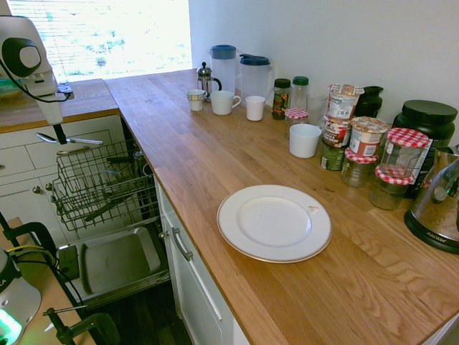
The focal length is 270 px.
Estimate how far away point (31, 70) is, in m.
0.664
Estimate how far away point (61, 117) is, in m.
0.755
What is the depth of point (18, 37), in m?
0.641
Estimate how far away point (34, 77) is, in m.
0.724
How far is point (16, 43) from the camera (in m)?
0.623
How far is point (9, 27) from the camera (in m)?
0.642
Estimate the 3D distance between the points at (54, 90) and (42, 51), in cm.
10.5
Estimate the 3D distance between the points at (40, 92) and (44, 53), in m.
0.109
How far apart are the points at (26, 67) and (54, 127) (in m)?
0.222
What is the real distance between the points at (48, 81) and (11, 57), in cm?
11.8
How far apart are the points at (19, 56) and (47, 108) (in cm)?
13.9
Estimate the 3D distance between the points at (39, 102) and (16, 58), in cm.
12.1
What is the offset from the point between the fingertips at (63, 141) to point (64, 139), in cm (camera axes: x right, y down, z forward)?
0.8, -0.4, -0.9
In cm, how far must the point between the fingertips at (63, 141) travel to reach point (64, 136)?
2.2
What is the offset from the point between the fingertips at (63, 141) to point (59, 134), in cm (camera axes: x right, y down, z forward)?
0.5, -1.7, -2.6
